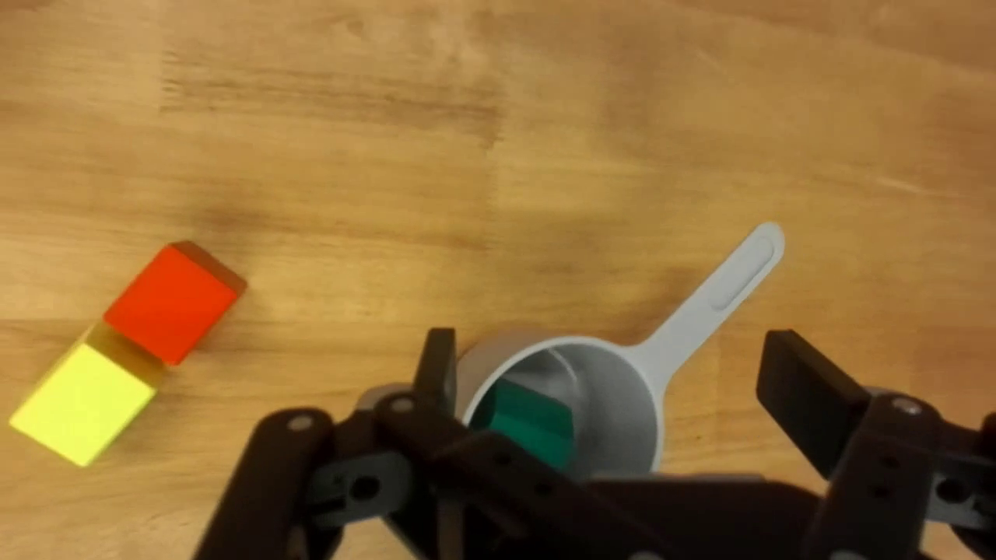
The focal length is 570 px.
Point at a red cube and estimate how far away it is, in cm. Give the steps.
Location: (173, 303)
Endpoints: (141, 272), (207, 331)
Size in the image = sqrt((207 - 141)^2 + (331 - 272)^2) = 89 px
True size: about 2.8 cm
Depth = focal length * true size / size in the image = 570 * 2.8 / 89 = 17.9 cm
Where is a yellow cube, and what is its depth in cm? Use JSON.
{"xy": [84, 405], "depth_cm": 19.3}
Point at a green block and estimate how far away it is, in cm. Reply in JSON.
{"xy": [533, 423], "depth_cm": 23.2}
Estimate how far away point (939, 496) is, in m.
0.11
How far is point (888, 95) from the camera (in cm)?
32.3
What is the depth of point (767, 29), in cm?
29.3
